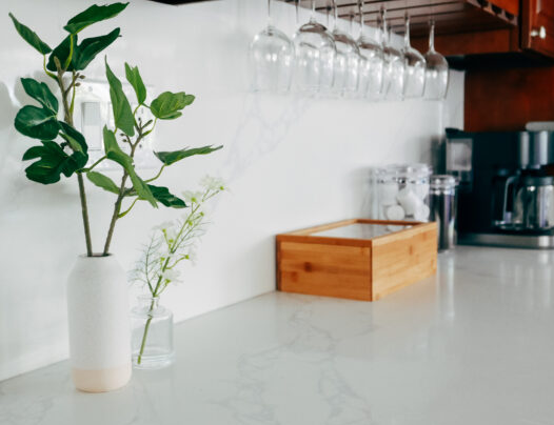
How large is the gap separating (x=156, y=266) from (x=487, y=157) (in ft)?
4.59

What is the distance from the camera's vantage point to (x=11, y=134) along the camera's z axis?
101cm

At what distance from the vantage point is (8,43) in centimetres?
101

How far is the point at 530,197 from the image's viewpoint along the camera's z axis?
7.55 feet

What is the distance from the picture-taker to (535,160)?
2.27m

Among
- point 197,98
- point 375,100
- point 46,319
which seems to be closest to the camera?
point 46,319

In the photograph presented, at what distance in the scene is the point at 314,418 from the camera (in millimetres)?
867

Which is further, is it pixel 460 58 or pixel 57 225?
pixel 460 58

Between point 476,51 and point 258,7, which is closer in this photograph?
point 258,7

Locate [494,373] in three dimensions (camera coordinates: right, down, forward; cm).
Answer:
(32, 24, 104)

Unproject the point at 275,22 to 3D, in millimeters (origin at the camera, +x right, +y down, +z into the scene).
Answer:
(-4, -427, 1592)

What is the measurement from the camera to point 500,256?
210 centimetres

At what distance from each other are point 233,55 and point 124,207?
425 mm

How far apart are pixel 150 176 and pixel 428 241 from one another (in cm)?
81

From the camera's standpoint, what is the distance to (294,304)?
4.90 feet

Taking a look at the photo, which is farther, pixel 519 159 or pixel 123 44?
pixel 519 159

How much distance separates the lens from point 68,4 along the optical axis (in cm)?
109

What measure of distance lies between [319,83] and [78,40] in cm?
57

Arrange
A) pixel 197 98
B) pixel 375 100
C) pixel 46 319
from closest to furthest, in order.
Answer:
1. pixel 46 319
2. pixel 197 98
3. pixel 375 100

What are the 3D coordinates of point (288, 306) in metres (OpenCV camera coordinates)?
(0.02, 0.20, 1.47)

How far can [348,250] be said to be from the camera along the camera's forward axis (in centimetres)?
152

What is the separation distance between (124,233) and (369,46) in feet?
2.39

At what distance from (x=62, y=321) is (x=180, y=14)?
59 centimetres
